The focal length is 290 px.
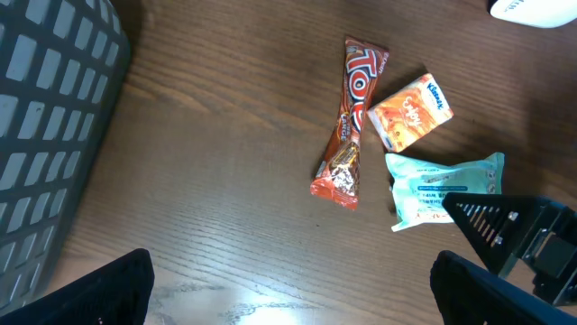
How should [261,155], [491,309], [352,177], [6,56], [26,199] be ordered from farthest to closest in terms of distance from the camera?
[261,155] → [352,177] → [26,199] → [6,56] → [491,309]

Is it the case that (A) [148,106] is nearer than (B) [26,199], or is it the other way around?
(B) [26,199]

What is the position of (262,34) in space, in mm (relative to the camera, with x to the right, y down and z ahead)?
(-31, -140, 319)

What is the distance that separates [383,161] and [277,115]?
0.129 metres

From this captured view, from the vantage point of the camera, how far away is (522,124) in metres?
0.333

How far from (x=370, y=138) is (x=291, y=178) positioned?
3.88 inches

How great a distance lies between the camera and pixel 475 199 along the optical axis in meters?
0.243

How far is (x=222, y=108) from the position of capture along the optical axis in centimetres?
31.9

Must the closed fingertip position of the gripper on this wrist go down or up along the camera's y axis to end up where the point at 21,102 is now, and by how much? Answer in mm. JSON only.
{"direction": "up", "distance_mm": 71}

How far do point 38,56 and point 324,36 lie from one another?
0.251 meters

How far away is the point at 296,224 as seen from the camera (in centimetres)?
32.4

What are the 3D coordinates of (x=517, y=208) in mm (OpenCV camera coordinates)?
(166, 33, 212)

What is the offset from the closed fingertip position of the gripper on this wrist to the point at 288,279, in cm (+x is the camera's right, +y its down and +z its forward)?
(-0.1, 9.5, 23.0)

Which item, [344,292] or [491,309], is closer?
[491,309]

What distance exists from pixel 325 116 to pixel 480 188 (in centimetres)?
17.1

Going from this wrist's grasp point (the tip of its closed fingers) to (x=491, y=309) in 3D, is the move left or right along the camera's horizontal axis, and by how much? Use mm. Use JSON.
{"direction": "right", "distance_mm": 48}

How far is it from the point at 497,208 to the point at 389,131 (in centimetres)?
11.6

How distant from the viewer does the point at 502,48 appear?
331 millimetres

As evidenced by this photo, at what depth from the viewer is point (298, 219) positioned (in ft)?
1.064

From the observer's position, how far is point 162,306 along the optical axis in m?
0.319

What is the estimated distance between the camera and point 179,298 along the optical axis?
320 mm

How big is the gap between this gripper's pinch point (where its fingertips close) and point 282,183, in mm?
228

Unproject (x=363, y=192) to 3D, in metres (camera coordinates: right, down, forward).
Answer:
(0.081, 0.033, 0.327)

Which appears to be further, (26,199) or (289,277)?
(289,277)

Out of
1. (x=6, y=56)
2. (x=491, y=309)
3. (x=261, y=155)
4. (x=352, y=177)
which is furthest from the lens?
(x=261, y=155)

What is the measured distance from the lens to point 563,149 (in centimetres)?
33.5

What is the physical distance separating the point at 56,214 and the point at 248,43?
0.254 meters
